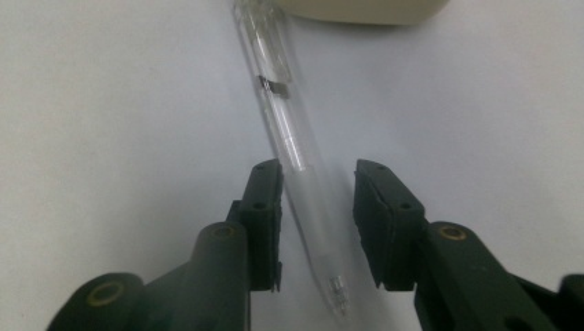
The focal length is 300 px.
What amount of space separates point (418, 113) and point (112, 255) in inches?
5.31

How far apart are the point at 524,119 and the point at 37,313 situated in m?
0.207

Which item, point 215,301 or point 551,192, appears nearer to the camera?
point 215,301

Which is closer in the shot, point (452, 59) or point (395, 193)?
point (395, 193)

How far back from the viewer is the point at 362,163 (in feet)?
0.306

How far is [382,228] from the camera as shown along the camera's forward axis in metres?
0.076

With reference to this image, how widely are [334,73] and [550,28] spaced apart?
106mm

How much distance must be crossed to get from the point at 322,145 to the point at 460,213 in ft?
0.201

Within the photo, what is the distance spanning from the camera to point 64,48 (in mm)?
130

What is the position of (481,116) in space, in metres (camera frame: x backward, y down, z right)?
(-0.129, -0.021, 0.082)

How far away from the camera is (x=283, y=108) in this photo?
12.7cm

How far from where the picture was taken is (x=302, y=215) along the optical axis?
0.117 m

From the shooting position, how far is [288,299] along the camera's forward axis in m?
0.110

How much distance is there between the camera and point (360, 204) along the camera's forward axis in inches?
3.58

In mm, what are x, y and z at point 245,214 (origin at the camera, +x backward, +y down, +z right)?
(-71, 12, -11)

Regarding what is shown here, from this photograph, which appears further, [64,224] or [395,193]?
[64,224]

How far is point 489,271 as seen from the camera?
0.185ft
